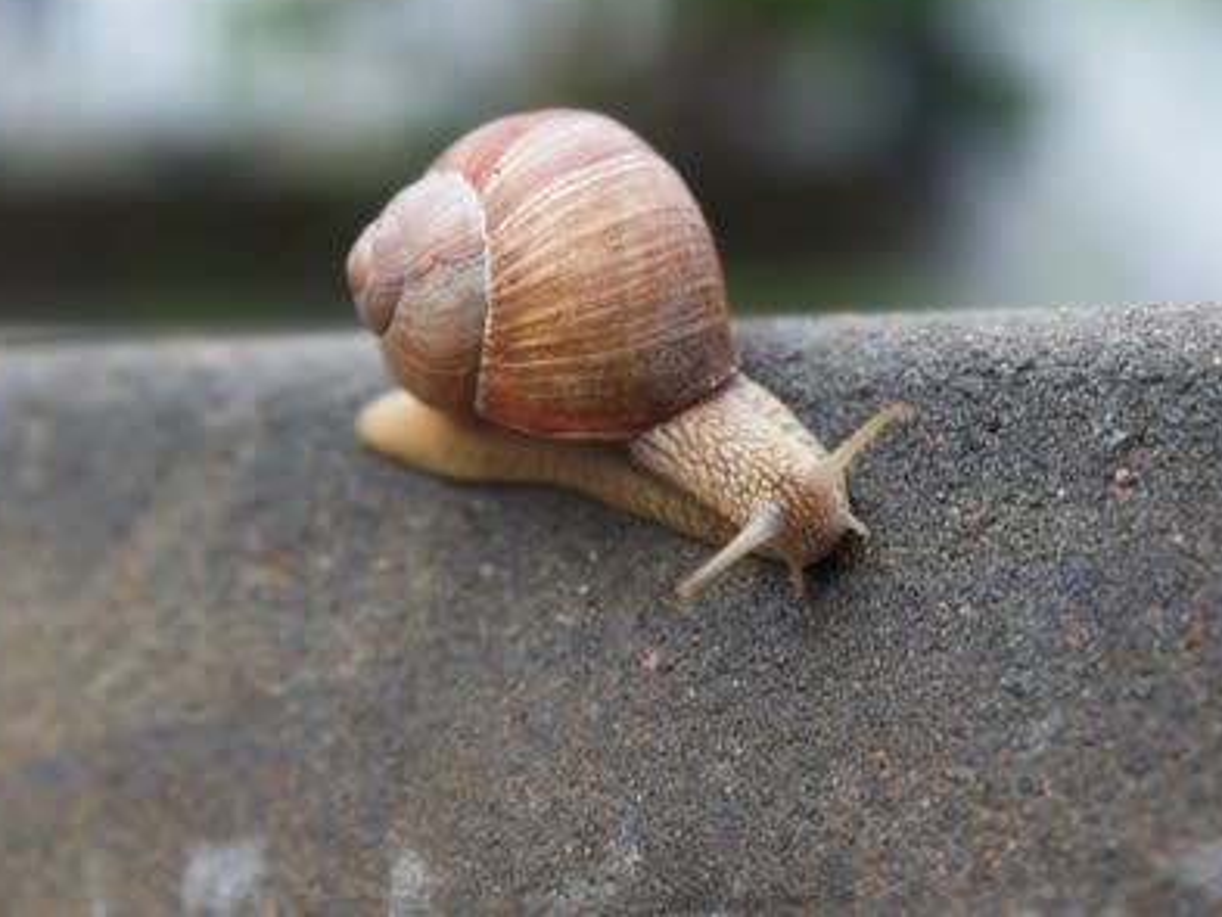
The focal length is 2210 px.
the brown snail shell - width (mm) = 39
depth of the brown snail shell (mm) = 225
